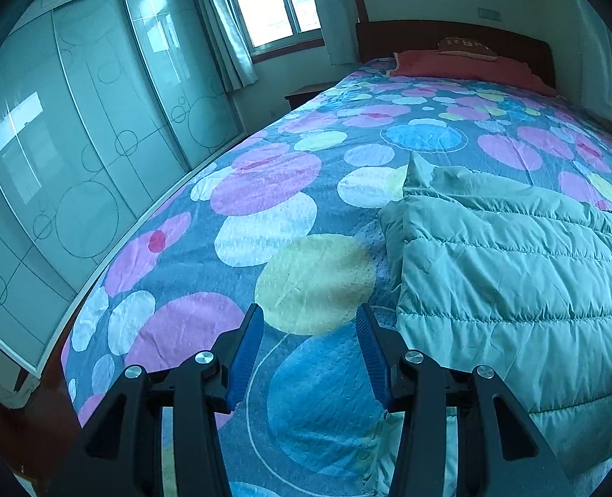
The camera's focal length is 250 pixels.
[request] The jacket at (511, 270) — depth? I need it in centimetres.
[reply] 11.1 centimeters
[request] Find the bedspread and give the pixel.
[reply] (293, 214)
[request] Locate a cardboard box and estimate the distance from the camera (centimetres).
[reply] No cardboard box visible
